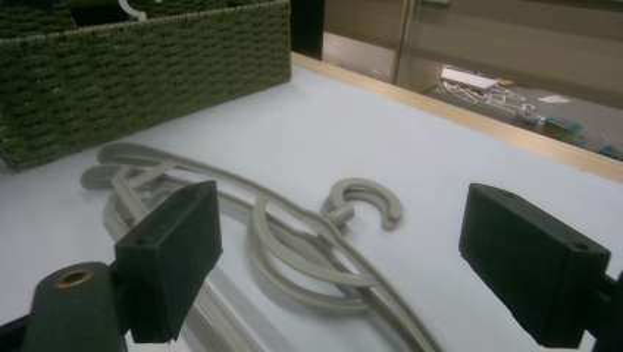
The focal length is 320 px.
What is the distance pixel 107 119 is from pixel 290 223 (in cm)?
25.1

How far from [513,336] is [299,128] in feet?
0.97

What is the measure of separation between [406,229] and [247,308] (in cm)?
14.2

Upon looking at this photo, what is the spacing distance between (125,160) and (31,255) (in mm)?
106

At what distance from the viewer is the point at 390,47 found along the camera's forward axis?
1776mm

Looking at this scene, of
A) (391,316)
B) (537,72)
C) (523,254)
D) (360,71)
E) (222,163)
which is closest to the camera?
(523,254)

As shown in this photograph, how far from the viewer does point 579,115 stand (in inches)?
72.69

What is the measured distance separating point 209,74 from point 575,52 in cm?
148.0

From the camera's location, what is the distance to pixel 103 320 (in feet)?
0.16

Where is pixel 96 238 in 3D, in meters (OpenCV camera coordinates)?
(-0.173, 0.050, 0.256)

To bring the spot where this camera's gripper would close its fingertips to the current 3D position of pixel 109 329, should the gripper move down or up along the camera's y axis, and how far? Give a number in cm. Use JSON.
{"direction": "down", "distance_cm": 1.7}

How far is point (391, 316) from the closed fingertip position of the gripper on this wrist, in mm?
127

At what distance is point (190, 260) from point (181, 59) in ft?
1.22

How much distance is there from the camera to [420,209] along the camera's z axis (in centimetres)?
28.9

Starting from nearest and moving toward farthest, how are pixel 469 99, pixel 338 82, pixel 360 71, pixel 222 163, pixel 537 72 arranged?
pixel 222 163 < pixel 338 82 < pixel 537 72 < pixel 469 99 < pixel 360 71

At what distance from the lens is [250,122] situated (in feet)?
1.35

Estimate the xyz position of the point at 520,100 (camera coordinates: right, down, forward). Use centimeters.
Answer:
(136.8, -49.3, 206.7)

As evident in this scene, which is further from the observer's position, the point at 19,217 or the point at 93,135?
the point at 93,135

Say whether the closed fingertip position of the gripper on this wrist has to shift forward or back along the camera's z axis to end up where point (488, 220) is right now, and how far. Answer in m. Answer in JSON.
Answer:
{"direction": "back", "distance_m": 0.024}

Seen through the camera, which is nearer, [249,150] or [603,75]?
[249,150]

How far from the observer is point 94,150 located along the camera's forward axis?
35.7cm

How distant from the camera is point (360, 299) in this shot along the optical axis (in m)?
0.21

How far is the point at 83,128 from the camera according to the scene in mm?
345

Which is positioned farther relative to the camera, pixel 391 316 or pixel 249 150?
pixel 249 150

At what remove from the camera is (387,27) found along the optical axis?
173.6 cm

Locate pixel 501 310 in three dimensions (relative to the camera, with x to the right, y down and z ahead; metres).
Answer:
(0.127, 0.090, 0.212)

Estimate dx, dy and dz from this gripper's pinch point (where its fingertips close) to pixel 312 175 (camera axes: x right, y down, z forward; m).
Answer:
(-0.007, -0.007, 0.214)
